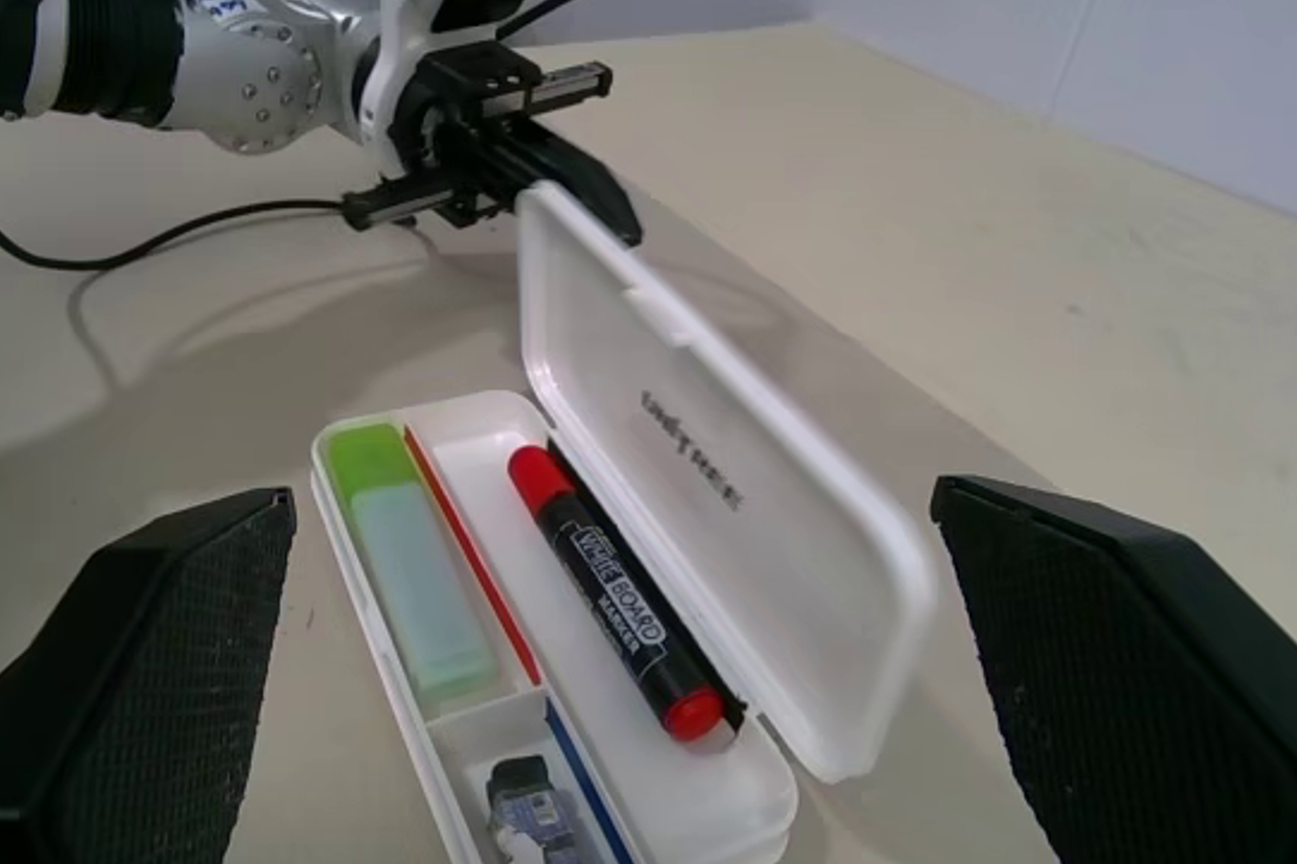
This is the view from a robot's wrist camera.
Pushing the red marker at 632,613 away from the green marker at 429,613: right or left, camera view?
=> Right.
To switch this shot from landscape to portrait, suppose you rotate it a quarter turn to the right, clockwise. Would the green marker at 429,613 then sit below or above the red marker at 632,613?
=> Above.
